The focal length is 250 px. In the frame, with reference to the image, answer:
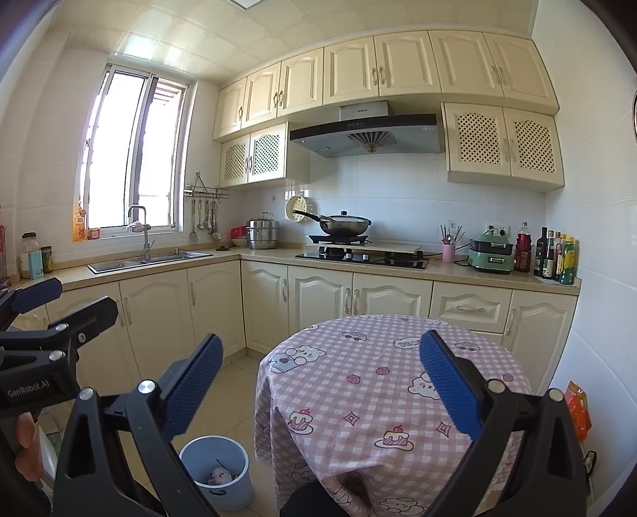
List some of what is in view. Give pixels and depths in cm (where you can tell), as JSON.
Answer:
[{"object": "orange packet", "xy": [577, 410]}, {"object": "round table", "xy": [382, 382], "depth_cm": 41.2}]

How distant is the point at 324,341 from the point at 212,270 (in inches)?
43.10

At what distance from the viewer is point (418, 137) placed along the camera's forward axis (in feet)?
4.098

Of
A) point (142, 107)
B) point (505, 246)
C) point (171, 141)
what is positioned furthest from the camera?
point (171, 141)

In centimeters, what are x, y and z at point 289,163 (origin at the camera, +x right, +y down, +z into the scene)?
(-21.7, -71.4, 174.4)

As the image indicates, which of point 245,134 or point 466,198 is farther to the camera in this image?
point 245,134

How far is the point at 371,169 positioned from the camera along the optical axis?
1.732 meters

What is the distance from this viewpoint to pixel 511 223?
1.277 m

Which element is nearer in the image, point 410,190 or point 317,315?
point 317,315

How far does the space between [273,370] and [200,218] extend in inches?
72.67

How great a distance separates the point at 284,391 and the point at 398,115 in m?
1.334

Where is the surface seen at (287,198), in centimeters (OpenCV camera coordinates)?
(-26.8, -52.9, 210.6)

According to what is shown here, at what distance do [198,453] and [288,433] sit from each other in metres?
0.606

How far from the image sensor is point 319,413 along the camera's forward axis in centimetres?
32.9

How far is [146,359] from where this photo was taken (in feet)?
3.353

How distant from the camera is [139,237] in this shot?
4.709 ft

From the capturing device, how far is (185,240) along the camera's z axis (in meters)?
1.828

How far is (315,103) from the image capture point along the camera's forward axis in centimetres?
140.9
